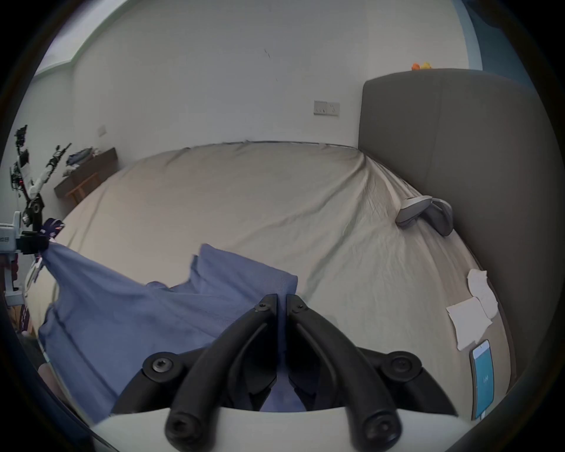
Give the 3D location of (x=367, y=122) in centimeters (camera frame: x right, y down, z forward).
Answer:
(51.8, -63.4, 81.0)

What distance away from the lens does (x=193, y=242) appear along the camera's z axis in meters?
0.313

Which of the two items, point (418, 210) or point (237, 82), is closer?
point (418, 210)

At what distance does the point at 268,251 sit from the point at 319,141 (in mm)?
1026

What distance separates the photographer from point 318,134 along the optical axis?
1.023 m

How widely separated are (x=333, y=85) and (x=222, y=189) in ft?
3.263

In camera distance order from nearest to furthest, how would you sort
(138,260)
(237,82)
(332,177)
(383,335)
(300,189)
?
(383,335)
(138,260)
(300,189)
(332,177)
(237,82)

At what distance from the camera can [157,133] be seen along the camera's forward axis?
958mm

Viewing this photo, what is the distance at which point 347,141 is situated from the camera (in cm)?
103.5

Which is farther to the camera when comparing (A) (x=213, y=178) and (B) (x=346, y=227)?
(A) (x=213, y=178)

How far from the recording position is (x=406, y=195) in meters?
0.460

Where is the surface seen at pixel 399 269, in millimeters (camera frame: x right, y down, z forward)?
(212, 79, 249)

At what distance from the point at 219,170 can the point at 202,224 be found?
35.2 centimetres

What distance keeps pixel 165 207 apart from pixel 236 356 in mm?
521

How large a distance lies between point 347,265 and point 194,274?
26.2 centimetres

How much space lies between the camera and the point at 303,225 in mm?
351

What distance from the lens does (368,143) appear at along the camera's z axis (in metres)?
0.843

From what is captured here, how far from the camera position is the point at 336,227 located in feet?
1.121

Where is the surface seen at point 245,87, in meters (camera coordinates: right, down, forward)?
(-0.239, -0.897, 0.820)

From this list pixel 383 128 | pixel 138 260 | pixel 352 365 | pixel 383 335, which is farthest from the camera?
pixel 383 128

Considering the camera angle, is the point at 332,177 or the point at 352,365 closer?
the point at 352,365

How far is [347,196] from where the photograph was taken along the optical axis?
1.462 ft

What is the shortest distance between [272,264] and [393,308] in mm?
208
